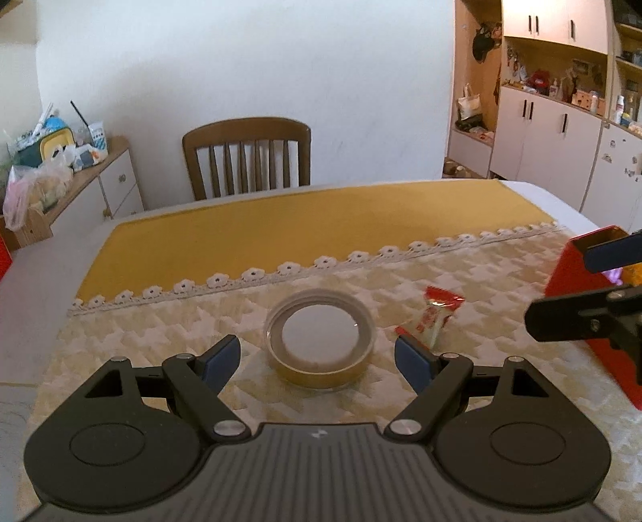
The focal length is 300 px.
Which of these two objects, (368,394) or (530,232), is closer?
(368,394)

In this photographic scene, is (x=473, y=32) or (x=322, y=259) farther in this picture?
(x=473, y=32)

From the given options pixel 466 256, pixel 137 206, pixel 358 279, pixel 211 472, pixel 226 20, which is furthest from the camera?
pixel 137 206

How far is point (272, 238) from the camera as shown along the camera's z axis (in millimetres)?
332

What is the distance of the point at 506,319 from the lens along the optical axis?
225 mm

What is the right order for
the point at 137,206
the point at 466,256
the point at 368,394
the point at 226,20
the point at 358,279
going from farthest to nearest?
the point at 137,206
the point at 226,20
the point at 466,256
the point at 358,279
the point at 368,394

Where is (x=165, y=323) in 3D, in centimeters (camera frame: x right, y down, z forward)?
(-13.0, 4.8, 23.2)

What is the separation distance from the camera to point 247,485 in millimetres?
40

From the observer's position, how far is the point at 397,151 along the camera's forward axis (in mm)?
1150

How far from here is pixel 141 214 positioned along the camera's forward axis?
0.40 metres

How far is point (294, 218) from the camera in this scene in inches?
14.42

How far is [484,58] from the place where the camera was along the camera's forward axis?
2053 millimetres

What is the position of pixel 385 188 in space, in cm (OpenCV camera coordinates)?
(10.2, -11.9, 43.2)

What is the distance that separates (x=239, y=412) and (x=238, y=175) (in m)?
0.98

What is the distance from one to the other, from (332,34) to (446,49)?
19.54 inches

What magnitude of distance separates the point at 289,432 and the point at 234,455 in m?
0.01

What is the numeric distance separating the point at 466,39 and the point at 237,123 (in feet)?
8.82

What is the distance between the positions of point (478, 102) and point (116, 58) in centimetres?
297.7

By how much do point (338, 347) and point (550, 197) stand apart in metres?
0.56

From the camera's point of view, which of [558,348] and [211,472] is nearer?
[211,472]

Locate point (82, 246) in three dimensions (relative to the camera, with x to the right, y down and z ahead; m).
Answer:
(-0.345, -0.032, 0.342)

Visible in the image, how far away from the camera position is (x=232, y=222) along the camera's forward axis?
0.36 meters

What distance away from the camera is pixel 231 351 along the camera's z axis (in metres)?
0.13
